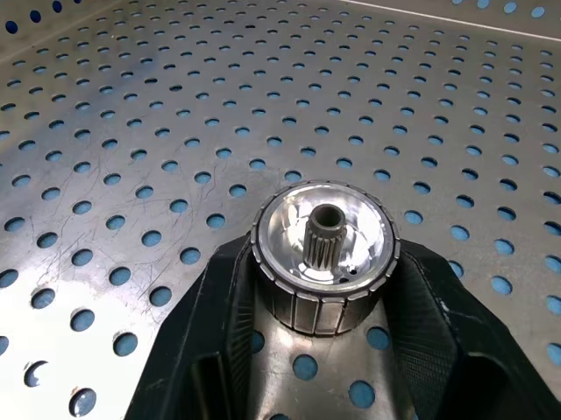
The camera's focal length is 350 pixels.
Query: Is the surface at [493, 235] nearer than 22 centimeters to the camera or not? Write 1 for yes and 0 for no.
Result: 1
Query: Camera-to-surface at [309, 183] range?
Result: 9.8 centimeters.
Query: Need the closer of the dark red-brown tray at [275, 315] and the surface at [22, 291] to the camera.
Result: No dark red-brown tray in this image.
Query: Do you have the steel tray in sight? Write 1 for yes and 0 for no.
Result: 1
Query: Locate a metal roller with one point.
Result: [326, 241]
